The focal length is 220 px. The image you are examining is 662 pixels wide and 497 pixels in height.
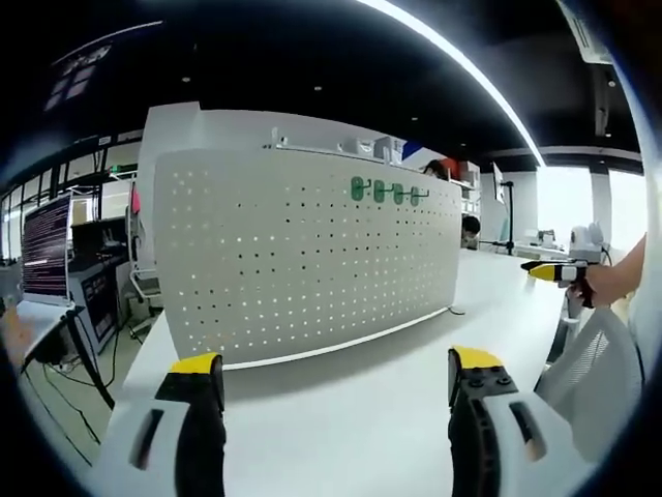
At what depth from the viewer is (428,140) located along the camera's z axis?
3534 millimetres

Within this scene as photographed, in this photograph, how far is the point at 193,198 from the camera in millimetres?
268

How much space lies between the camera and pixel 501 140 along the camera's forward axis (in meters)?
3.099

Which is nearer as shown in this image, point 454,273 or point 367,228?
point 367,228

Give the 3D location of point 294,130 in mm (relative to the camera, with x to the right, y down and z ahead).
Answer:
(-543, -1665, 2629)

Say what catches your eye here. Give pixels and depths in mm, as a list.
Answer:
- white perforated metal mounting plate (310,259): 368 mm
- white table (352,414): 246 mm

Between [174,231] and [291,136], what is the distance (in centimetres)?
284.4

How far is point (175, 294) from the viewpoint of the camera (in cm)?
27.2

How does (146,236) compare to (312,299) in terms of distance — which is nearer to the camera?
(312,299)

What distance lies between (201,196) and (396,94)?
3.123 m

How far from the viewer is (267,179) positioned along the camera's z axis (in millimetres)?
315

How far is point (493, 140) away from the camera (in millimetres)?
3170

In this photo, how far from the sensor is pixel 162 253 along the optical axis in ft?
0.840

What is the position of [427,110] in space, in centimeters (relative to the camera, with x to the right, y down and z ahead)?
(144.8, -220.5, 263.4)

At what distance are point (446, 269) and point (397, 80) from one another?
272.0cm

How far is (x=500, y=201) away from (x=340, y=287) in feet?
7.194

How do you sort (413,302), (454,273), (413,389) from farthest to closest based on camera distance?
1. (454,273)
2. (413,302)
3. (413,389)

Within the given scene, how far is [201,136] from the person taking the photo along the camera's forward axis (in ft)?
6.819
